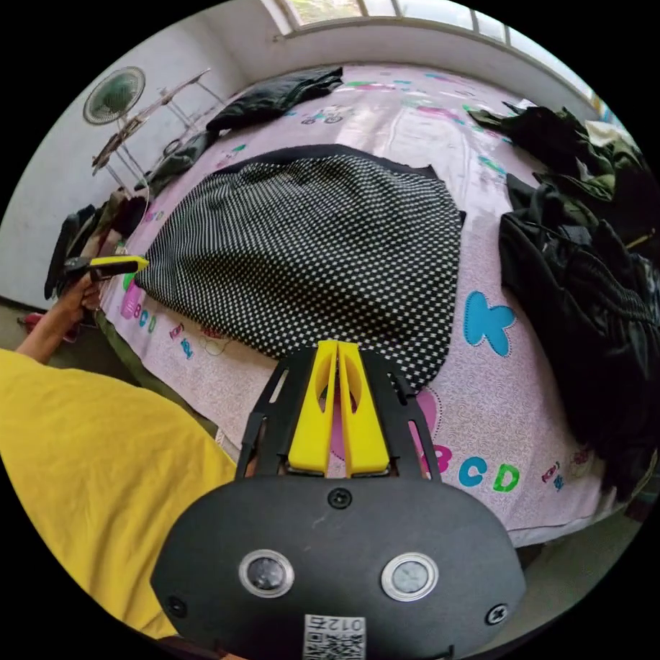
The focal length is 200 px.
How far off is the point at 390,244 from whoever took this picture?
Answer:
About 253 mm.
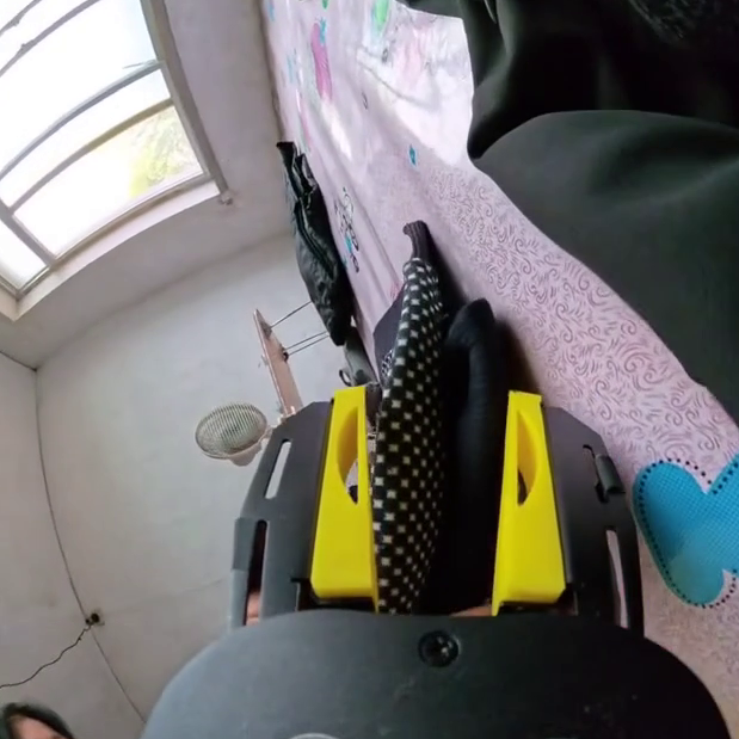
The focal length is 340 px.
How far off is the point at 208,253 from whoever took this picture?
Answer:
About 2376 mm.
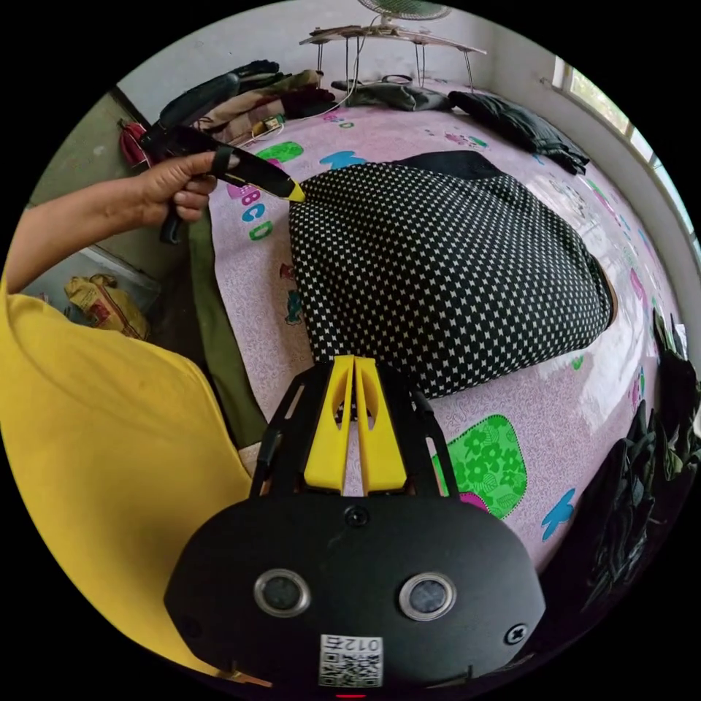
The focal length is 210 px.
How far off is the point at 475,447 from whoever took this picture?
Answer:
About 196 mm.
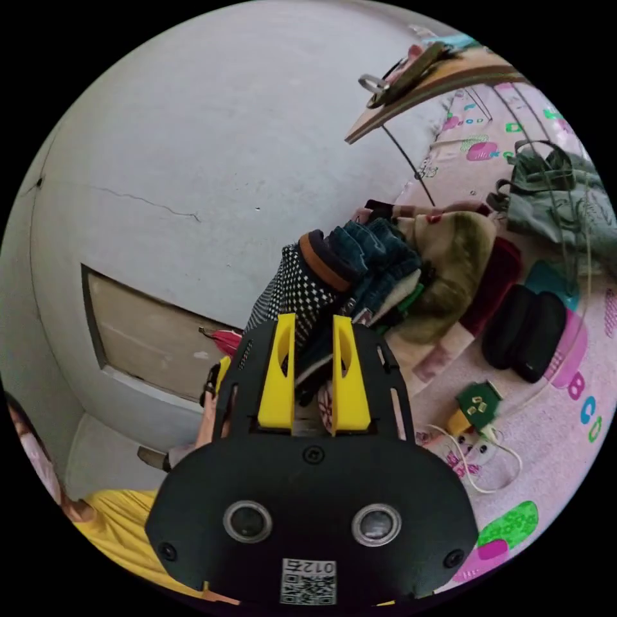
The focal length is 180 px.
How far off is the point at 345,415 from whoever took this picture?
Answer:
About 63 mm.
